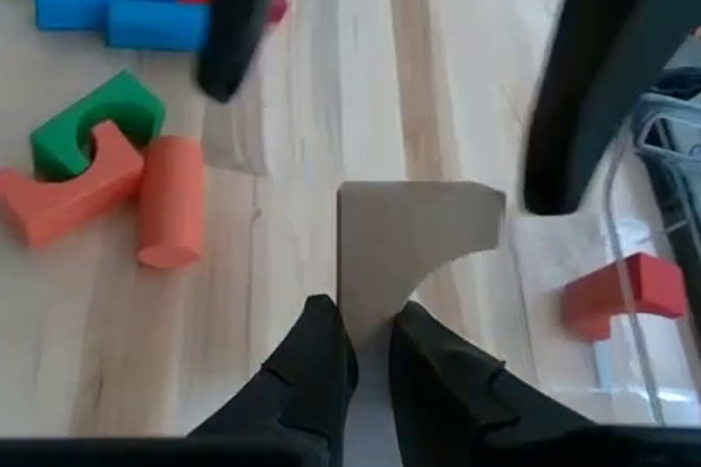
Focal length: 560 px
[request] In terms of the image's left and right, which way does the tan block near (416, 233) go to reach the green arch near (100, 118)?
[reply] Left
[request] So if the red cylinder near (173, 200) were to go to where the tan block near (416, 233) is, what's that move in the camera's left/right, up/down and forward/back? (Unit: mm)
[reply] Right 86 millimeters; down 14 millimeters; back 159 millimeters
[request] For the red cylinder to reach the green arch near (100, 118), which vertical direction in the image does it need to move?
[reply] Up
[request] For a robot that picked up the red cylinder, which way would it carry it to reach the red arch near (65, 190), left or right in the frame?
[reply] Left
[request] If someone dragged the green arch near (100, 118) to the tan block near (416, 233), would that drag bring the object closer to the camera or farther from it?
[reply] Closer
